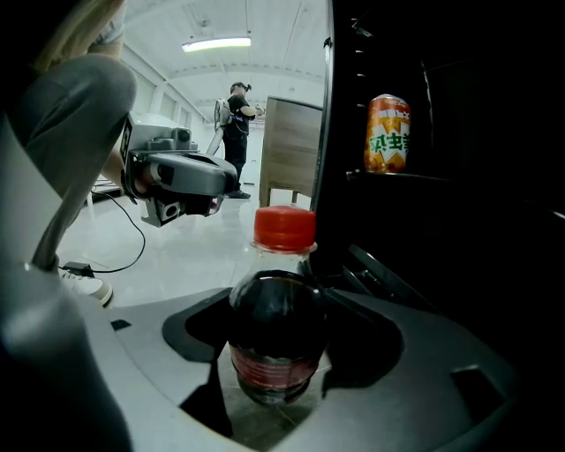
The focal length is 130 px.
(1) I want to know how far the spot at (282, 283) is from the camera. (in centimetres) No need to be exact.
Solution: 8 cm
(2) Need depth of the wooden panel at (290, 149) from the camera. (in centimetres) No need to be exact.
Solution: 75 cm
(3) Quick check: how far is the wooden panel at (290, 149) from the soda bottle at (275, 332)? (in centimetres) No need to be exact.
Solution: 86 cm
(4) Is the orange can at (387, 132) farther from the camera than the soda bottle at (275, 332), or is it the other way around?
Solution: the orange can
